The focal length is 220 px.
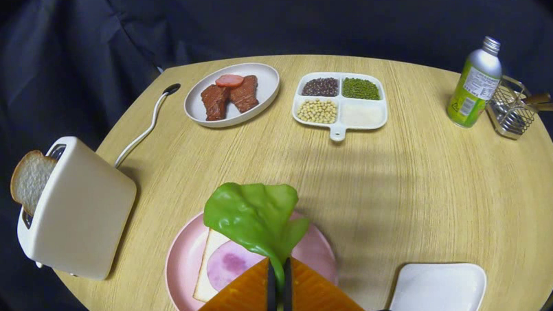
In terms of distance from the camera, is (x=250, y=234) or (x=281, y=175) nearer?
(x=250, y=234)

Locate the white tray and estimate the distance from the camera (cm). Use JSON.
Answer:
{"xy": [440, 301], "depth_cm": 15.5}

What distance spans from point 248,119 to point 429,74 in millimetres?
441

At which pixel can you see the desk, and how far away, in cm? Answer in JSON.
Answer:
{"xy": [420, 187], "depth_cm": 26.1}

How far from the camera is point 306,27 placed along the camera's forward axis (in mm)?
543

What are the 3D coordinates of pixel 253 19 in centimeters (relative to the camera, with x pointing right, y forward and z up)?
(-7.2, 57.6, 48.5)

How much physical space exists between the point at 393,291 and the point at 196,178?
340 millimetres

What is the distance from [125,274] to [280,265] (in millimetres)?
315

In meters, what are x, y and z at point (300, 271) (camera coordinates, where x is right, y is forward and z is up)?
(0.014, 0.117, -0.079)

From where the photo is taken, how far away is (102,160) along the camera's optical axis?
266 millimetres

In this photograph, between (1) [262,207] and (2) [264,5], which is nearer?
(1) [262,207]

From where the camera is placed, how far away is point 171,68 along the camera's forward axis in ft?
2.288

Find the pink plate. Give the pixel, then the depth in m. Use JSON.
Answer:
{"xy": [178, 263], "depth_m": 0.236}

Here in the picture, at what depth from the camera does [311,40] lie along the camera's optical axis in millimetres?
575

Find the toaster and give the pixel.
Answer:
[75, 208]

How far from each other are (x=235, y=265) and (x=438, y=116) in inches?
16.64

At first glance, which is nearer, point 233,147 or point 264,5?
point 233,147

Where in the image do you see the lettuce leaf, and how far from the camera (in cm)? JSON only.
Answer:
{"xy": [255, 215], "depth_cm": 14.9}

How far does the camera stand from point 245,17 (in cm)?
57.8

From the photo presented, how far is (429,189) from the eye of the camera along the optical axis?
0.256 meters

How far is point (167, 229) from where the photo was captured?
298 mm

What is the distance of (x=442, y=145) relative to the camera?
0.291 metres
